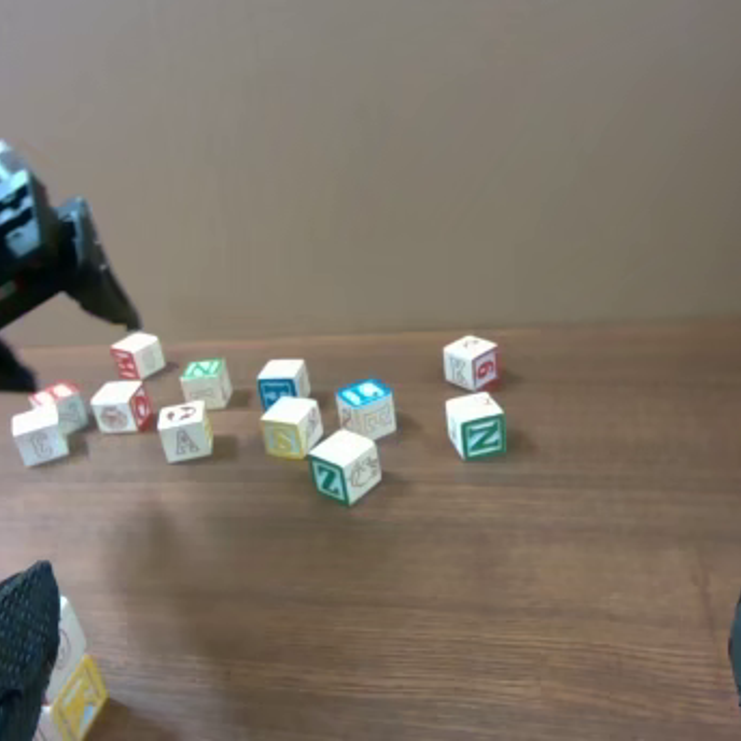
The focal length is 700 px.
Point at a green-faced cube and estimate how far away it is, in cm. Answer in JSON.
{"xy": [477, 427], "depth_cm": 44.3}
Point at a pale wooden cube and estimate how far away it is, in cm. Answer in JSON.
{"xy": [472, 354], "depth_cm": 52.0}
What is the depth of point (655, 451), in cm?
43.3
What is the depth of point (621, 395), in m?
0.500
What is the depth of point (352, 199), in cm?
60.9
